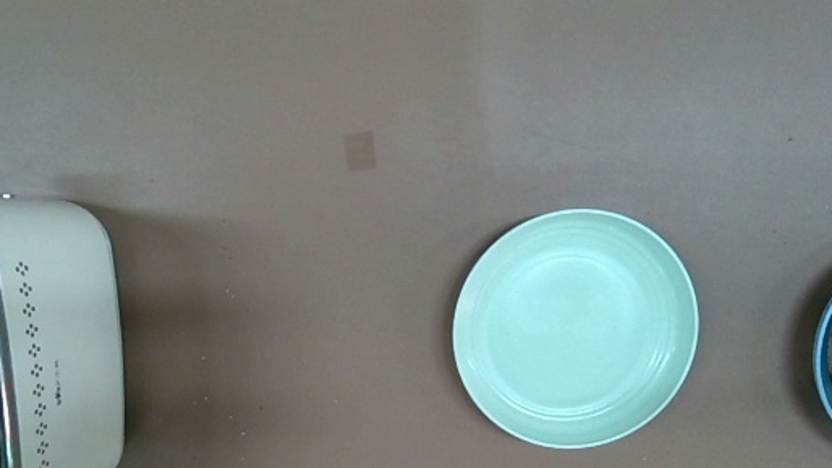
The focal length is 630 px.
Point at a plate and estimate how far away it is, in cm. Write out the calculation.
Position in the image: (577, 310)
Edge pixels: (454, 328), (698, 328)
Size in the image = 698 − 454 = 244 px
True size ≈ 20.0 cm
Depth = focal length × true size / size in the image = 630 × 20.0 / 244 = 51.6 cm
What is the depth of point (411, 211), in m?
0.52
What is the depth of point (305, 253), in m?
0.53
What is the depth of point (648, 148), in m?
0.51
